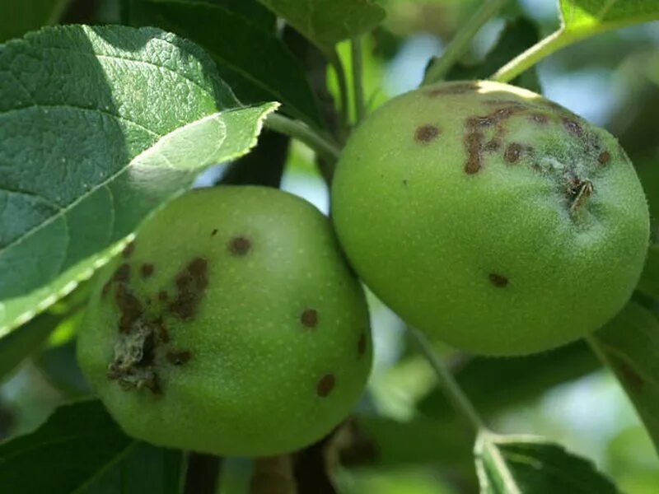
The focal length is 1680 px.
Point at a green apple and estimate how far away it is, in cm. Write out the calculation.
Pixel: (490, 217)
Edge pixels: (339, 160), (641, 269)
Size in pixels = √((641 - 339)² + (269 - 160)²) = 321 px
Physical size ≈ 4.0 cm
Depth = focal length × physical size / size in pixels = 1680 × 4.0 / 321 = 20.9 cm
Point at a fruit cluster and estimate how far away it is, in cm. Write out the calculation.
Pixel: (408, 230)
Edge pixels: (86, 374), (630, 168)
Size in pixels = √((630 - 86)² + (374 - 168)²) = 582 px
Physical size ≈ 7.3 cm
Depth = focal length × physical size / size in pixels = 1680 × 7.3 / 582 = 21.1 cm
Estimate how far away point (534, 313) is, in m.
0.208
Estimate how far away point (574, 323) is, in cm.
21.2
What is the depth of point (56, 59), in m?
0.196
